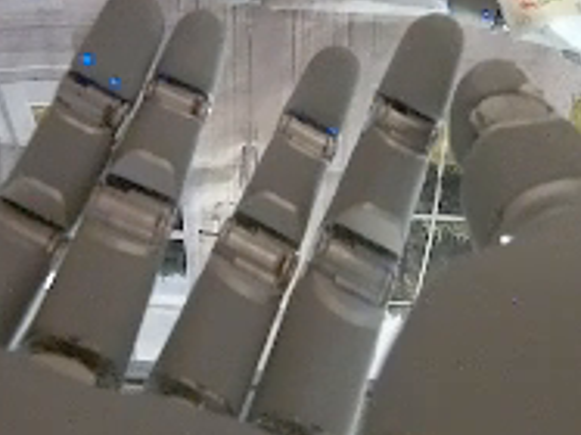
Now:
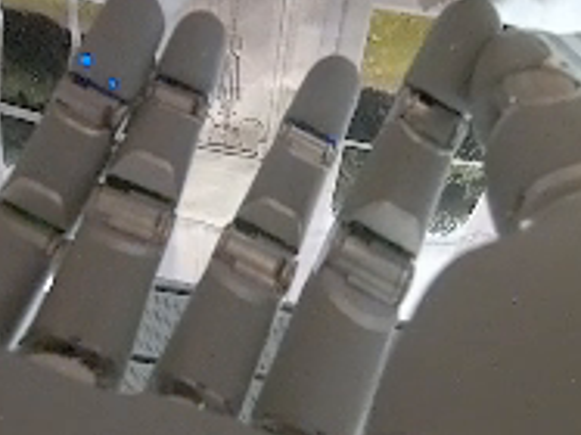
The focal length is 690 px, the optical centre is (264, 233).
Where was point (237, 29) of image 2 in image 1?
[252, 122]
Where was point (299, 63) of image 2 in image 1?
hidden
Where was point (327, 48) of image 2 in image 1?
hidden
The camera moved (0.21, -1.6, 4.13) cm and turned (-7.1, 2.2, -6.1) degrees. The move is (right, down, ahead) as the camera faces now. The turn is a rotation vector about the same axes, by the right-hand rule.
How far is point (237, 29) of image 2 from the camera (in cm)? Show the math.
In image 1: (252, 122)
Lens distortion: small, but non-square pixels can throw off triangulation
Depth ≈ 62.2 cm
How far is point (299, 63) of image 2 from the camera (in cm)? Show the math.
In image 1: hidden, so can't triangulate
Depth ≈ 63.3 cm
